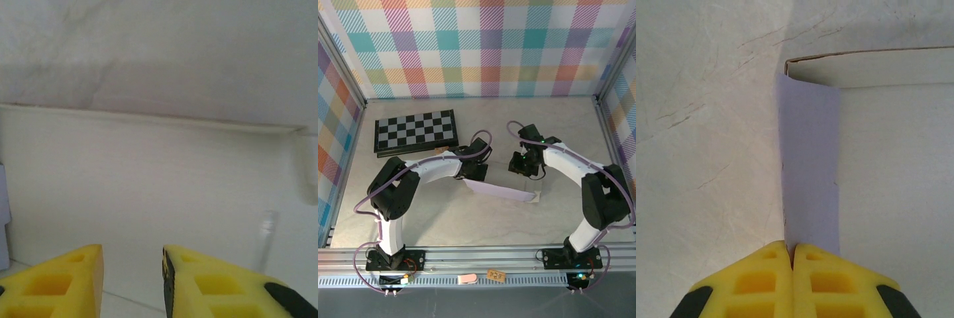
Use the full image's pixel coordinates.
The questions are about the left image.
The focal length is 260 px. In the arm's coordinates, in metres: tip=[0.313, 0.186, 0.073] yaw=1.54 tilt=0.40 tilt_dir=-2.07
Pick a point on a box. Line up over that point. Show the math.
Box: pixel (138, 179)
Where the gripper would land: (169, 193)
Error right in the image ≈ -0.019 m
Error up in the image ≈ 0.006 m
Image right, in the arm's axes = (cos(yaw), sin(yaw)) = (cos(1.54), sin(1.54)) = (0.031, 1.000)
Image up, in the arm's axes = (-sin(yaw), cos(yaw)) = (-1.000, 0.031)
Move = error right × image right + error up × image up = -0.019 × (0.031, 1.000) + 0.006 × (-1.000, 0.031) = (-0.007, -0.019) m
Goal = tip + move = (0.313, 0.186) + (-0.007, -0.019) = (0.306, 0.167) m
Length of the move = √((-0.007)² + (-0.019)²) = 0.02025 m
Lined up to begin with (within 0.02 m)? 0.02025 ≥ 0.02, so no
